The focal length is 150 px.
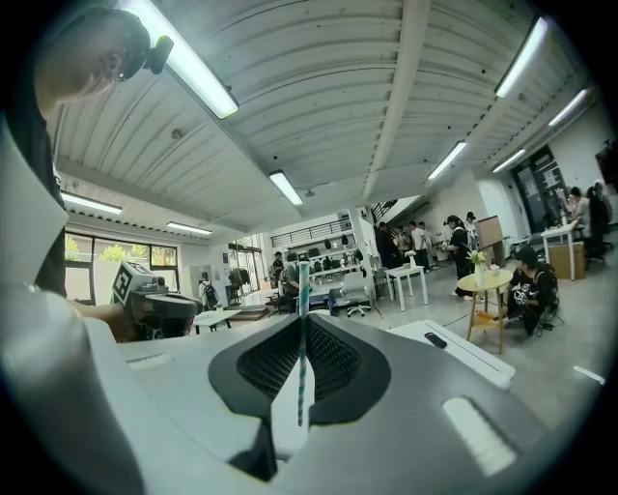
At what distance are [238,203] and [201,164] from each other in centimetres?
139.4

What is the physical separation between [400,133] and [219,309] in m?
4.054

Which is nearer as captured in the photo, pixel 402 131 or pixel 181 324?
pixel 181 324

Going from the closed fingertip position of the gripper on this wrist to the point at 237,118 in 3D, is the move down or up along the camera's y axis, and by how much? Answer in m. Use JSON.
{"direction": "up", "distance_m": 1.399}

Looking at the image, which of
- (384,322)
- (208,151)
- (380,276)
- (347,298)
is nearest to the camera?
(208,151)

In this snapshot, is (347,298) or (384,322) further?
(347,298)

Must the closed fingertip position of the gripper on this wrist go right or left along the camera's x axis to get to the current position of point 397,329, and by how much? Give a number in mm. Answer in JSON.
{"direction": "right", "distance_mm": 532}

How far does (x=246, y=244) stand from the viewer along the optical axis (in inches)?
193.06

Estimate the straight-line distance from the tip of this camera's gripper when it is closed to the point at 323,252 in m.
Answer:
3.810

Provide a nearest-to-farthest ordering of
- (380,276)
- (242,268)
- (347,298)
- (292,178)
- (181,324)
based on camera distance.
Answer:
(181,324), (292,178), (347,298), (380,276), (242,268)

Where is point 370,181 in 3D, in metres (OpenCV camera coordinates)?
(1.410, -1.407, 2.987)

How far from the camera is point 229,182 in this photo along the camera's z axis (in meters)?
2.248

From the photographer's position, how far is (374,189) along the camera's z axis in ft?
11.890

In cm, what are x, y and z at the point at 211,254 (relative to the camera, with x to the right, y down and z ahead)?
(-345.1, 38.2, 476.9)

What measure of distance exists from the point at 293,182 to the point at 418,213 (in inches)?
198.15

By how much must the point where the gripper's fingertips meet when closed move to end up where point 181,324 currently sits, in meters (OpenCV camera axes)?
(-0.233, 0.100, 0.100)

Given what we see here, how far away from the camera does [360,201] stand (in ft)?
13.157

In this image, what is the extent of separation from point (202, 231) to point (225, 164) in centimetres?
226.9

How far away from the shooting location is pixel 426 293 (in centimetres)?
224.2

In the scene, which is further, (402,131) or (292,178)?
(292,178)

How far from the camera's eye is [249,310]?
408.5 centimetres

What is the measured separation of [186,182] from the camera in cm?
188.4

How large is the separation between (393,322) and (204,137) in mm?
3726

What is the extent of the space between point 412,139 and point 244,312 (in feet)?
18.971

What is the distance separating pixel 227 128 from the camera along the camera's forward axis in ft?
3.886

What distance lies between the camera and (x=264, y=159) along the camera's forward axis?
6.407ft

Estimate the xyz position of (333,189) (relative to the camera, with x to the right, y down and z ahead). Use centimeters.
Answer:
(62.7, -131.3, 333.6)
